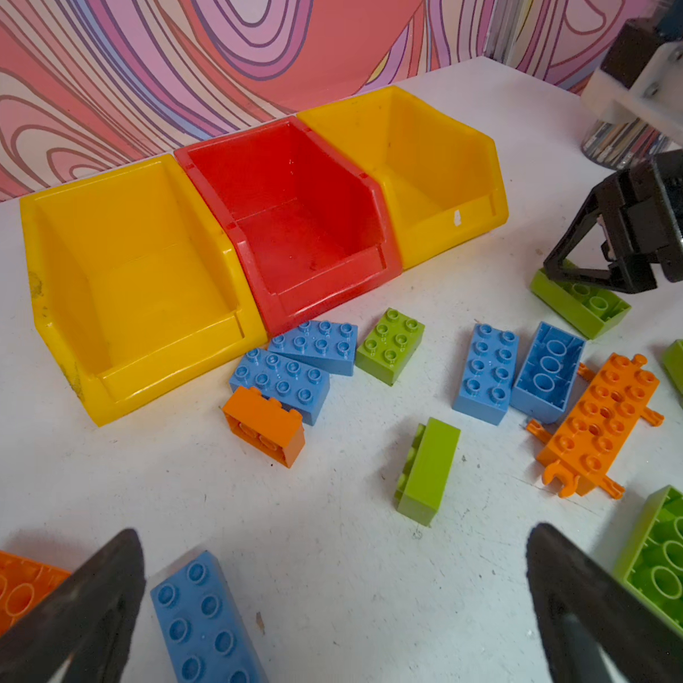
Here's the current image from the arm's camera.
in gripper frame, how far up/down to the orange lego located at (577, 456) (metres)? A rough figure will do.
In the gripper's own frame, the vertical correction needed to align with the orange lego located at (577, 456) is 0.08 m down.
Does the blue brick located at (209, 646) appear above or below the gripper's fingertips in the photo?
In the photo, the blue brick located at (209, 646) is below the gripper's fingertips.
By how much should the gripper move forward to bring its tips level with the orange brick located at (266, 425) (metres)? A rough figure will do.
Around 0.12 m to go.
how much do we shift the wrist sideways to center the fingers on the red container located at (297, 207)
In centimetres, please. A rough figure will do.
For the red container located at (297, 207): 3 cm to the left.
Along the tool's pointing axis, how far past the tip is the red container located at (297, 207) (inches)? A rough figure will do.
14 in in the pointing direction.
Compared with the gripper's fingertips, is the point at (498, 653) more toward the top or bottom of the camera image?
The point at (498, 653) is nearer the bottom of the camera image than the gripper's fingertips.
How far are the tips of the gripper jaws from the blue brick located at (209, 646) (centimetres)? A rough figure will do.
Looks like 13 cm.
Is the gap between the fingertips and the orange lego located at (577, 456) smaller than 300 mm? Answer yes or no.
Yes.
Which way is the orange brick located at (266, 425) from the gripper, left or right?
Left, no doubt.
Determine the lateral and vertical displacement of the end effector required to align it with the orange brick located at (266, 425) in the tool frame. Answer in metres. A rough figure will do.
To line the gripper up with the orange brick located at (266, 425) in its own frame, it should move 0.04 m to the left and 0.06 m down.
